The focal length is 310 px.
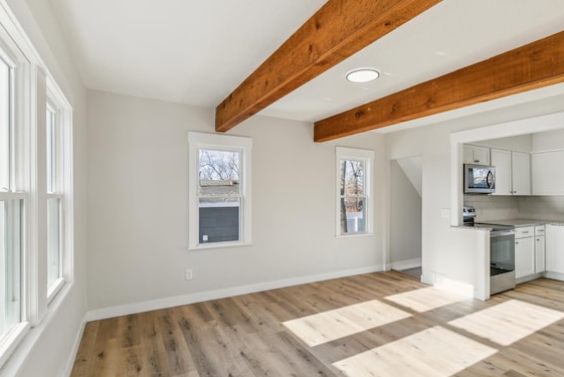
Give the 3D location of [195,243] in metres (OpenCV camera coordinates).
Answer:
(-1.09, 0.70, 3.86)

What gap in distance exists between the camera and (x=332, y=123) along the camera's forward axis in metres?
4.37

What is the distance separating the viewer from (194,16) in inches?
76.9

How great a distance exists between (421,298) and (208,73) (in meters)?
3.74

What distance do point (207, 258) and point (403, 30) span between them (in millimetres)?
3265

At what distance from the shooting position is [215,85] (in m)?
3.17

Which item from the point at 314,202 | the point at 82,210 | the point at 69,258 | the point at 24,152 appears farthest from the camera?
the point at 314,202

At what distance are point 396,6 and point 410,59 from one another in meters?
1.27

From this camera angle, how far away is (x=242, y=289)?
4.16 metres

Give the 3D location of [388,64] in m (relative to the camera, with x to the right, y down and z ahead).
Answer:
(0.90, -1.04, 2.57)

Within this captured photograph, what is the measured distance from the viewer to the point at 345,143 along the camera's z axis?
200 inches

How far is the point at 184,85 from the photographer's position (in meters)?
3.19

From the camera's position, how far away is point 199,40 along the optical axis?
2251 millimetres

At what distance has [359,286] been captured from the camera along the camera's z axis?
453 cm

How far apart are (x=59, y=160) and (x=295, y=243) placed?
3102 millimetres

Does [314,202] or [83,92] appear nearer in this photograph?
[83,92]

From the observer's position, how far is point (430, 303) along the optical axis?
12.5ft

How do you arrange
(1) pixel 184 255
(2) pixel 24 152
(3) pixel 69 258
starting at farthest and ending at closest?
(1) pixel 184 255, (3) pixel 69 258, (2) pixel 24 152

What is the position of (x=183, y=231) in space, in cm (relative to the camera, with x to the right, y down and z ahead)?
(-122, 54, 381)

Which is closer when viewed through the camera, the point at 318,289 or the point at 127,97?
the point at 127,97

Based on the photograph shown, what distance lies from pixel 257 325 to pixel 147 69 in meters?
2.74

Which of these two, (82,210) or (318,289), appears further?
(318,289)

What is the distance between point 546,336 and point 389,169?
320 cm
